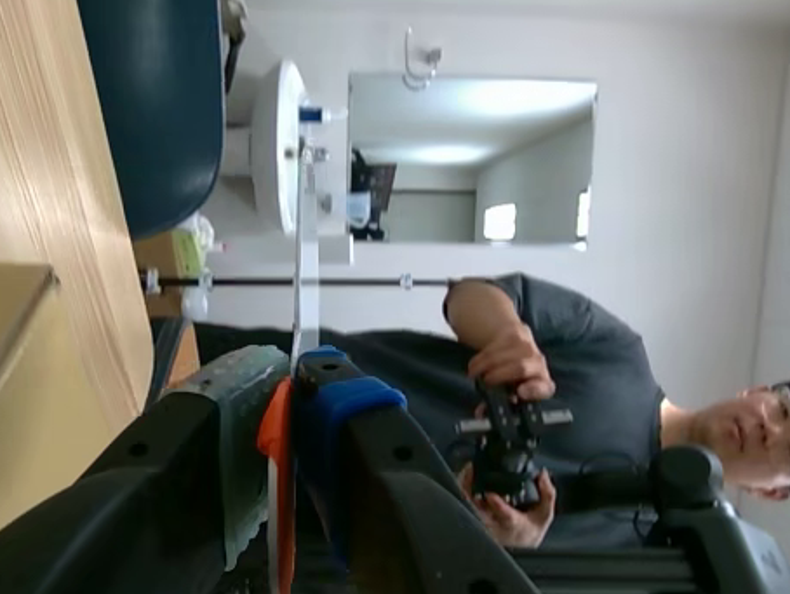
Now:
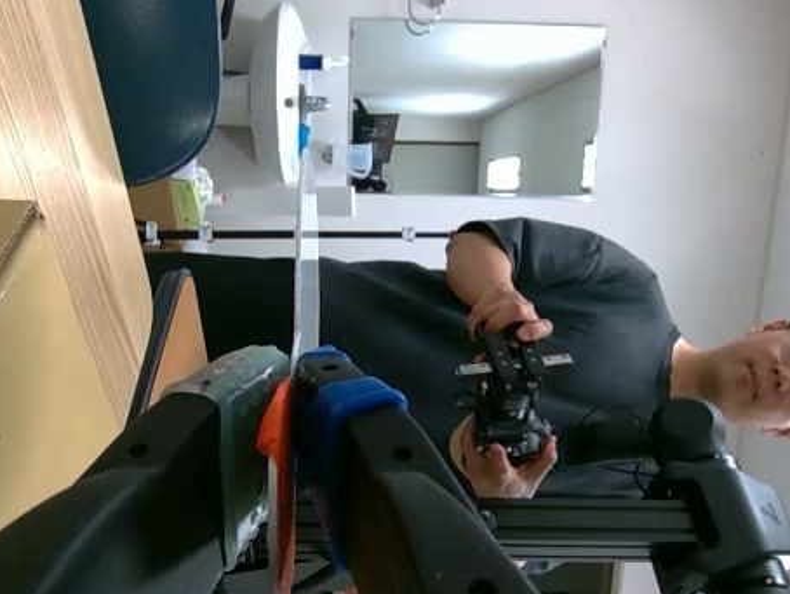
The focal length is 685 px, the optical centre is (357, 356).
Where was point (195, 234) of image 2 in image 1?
[196, 282]
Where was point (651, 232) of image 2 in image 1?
[646, 280]
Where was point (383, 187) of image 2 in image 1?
[381, 235]
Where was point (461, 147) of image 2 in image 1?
[459, 195]
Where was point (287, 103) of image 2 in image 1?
[287, 154]
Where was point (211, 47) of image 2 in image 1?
[215, 99]
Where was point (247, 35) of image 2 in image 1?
[249, 91]
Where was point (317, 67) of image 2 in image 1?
[317, 119]
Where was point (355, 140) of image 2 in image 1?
[354, 189]
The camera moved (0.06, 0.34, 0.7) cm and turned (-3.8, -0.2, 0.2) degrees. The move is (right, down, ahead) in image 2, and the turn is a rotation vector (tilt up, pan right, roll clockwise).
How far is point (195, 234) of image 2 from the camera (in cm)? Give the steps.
In image 1: (196, 282)
Lens distortion: small
Without the rotation = (196, 282) rotated by (3.8, 0.2, -0.2) degrees = (197, 236)
Parallax in x = 197 - 195 = 2 px, too small to triangulate
Depth ≈ 190.3 cm
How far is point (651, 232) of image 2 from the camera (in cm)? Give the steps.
In image 1: (646, 280)
Lens distortion: small
Without the rotation = (646, 280) rotated by (3.8, 0.2, -0.2) degrees = (651, 232)
Parallax in x = 651 - 651 = 0 px, too small to triangulate
Depth ≈ 259.8 cm
